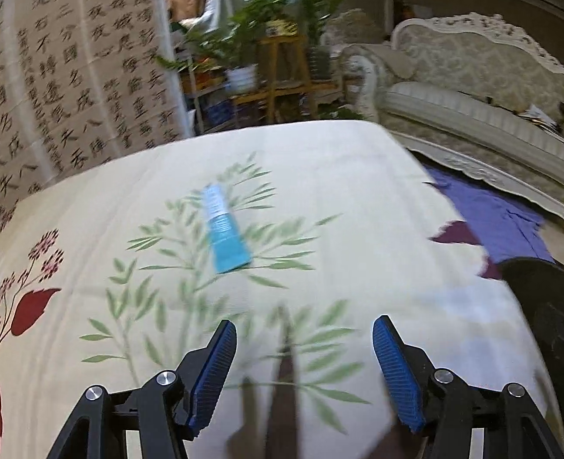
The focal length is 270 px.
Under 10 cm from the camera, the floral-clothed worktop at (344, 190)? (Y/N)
N
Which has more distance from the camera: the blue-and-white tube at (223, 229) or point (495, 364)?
The blue-and-white tube at (223, 229) is more distant.
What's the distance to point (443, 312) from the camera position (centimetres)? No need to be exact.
The depth is 13 cm.
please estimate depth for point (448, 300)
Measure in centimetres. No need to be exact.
Roughly 13 cm from the viewpoint.
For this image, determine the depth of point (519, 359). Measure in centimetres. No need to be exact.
Close to 9 cm.
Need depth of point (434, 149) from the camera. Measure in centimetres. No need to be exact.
134 cm from the camera.
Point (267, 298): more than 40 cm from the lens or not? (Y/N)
N
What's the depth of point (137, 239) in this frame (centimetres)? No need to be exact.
I'd say 21 cm.
